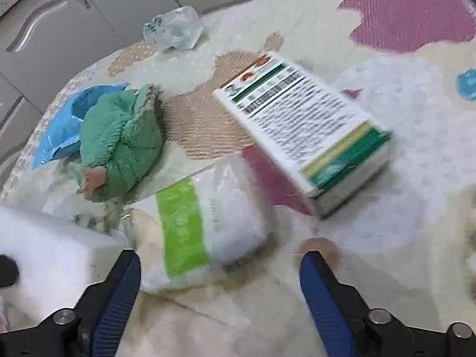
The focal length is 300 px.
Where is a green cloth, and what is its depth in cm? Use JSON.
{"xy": [120, 129], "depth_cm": 19.5}
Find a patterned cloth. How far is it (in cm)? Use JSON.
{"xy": [468, 228], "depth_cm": 9.9}
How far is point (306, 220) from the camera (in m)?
0.144
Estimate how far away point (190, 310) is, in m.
0.145
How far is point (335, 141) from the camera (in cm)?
12.7
